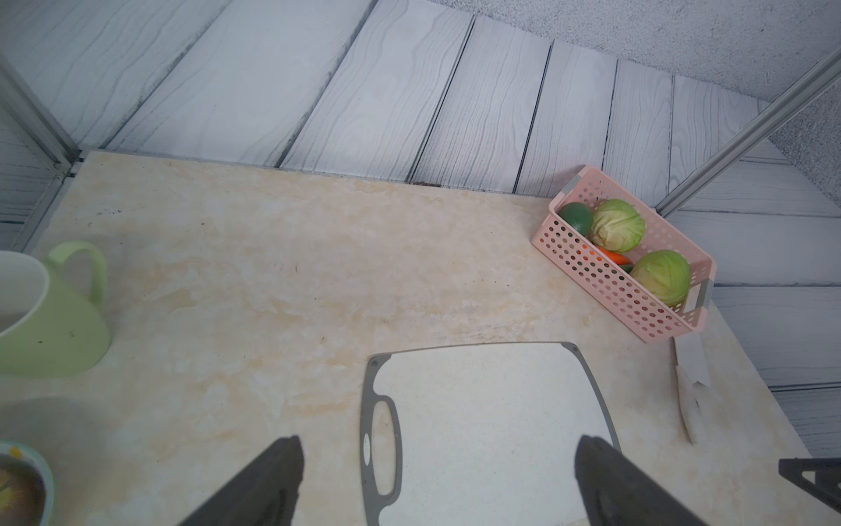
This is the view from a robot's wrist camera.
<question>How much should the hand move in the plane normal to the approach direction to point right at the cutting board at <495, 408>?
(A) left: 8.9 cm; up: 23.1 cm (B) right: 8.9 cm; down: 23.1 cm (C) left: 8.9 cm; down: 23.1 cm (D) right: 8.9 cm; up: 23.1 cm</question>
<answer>(B)</answer>
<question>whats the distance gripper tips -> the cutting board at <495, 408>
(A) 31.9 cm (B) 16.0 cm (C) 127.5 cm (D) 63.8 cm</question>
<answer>(A)</answer>
